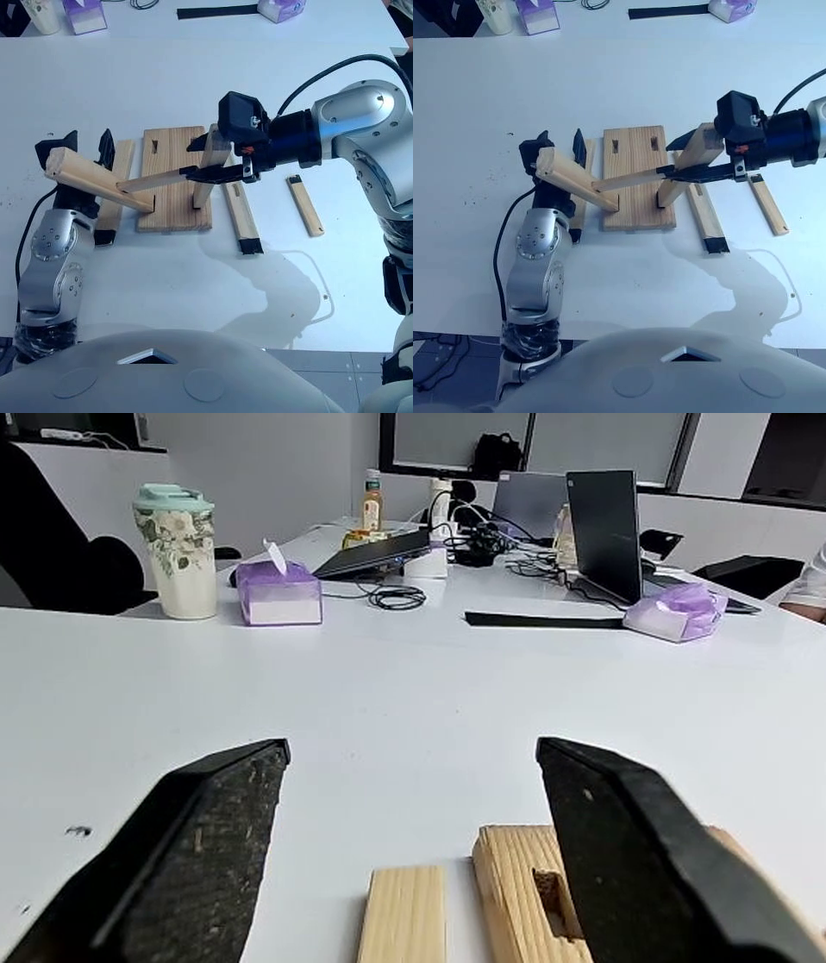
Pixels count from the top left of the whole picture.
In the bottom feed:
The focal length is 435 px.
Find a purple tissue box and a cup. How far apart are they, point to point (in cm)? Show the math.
Purple tissue box: at (280, 592), depth: about 56.3 cm
Cup: at (179, 551), depth: about 52.5 cm
Gap in the image plane: about 11.5 cm
Depth gap = 56.3 - 52.5 = 3.8 cm
Straight-line distance = sqrt(gap in the image plane^2 + depth gap^2) = sqrt(11.5^2 + 3.8^2) = 12.1 cm
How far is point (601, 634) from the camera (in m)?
0.663
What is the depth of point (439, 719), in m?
0.389
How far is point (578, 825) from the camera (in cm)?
8.2
